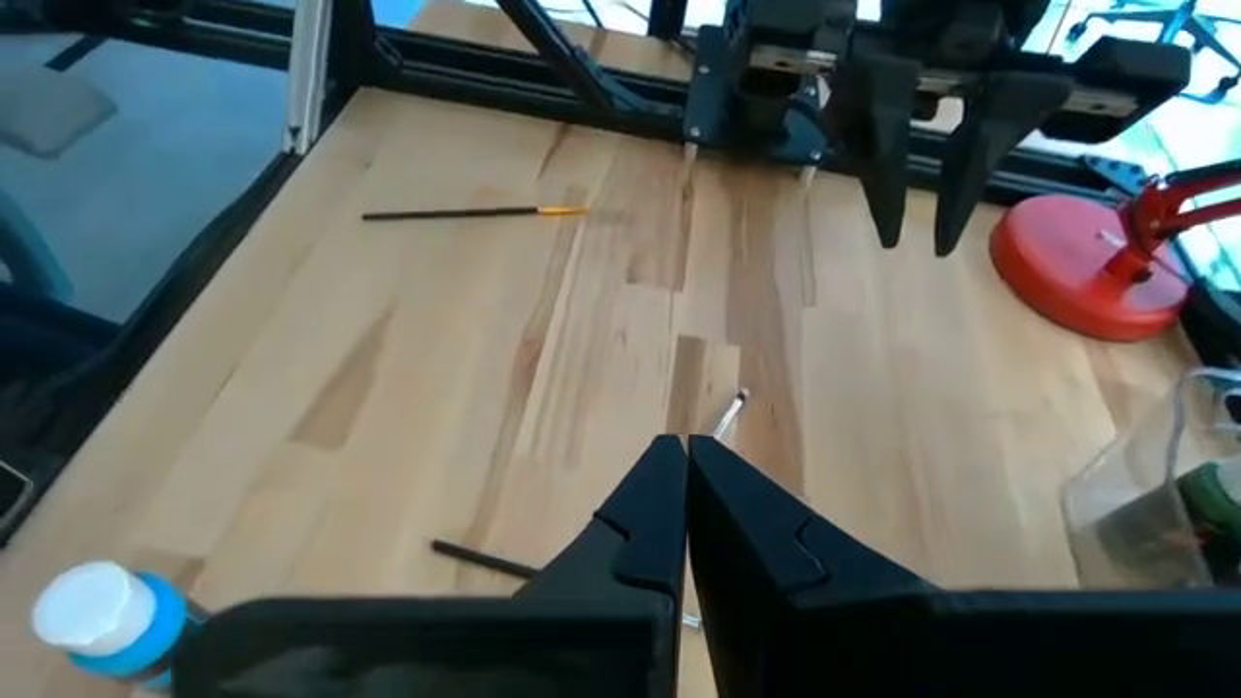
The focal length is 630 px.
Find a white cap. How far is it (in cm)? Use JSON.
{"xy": [92, 613], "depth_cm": 20.7}
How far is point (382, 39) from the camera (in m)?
0.56
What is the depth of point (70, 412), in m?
0.35
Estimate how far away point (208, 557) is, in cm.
31.3
